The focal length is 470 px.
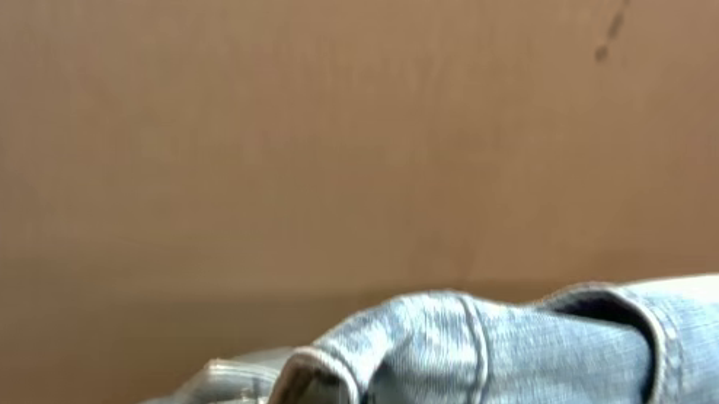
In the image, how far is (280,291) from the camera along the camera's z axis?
40.4cm

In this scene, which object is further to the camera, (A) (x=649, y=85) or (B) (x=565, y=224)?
(B) (x=565, y=224)

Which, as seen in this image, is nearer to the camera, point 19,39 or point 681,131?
point 19,39

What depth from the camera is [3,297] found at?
1.002 ft

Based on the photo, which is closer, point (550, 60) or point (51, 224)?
point (51, 224)

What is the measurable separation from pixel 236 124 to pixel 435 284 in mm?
277

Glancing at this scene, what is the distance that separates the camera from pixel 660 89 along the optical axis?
1.582ft

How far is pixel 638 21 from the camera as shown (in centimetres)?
42.1

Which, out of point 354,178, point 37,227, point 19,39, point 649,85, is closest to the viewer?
point 19,39

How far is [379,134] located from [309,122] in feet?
0.192

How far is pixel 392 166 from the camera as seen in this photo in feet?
1.260

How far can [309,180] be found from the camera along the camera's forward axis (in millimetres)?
358

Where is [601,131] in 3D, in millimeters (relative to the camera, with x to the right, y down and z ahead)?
(244, -71, 477)

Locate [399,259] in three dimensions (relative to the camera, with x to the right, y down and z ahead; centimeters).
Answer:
(3.8, 5.4, 44.7)

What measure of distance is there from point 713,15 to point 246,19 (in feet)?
1.492

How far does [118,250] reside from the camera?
1.056 ft

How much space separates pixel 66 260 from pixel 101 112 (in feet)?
0.357

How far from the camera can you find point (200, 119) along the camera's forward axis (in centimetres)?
29.9

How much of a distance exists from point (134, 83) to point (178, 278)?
151mm

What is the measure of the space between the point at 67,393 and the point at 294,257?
209 millimetres

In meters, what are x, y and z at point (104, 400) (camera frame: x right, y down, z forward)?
(-0.214, 0.166, 0.388)

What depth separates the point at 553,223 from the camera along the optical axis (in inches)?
20.60

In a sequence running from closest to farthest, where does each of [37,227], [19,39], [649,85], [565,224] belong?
[19,39] → [37,227] → [649,85] → [565,224]
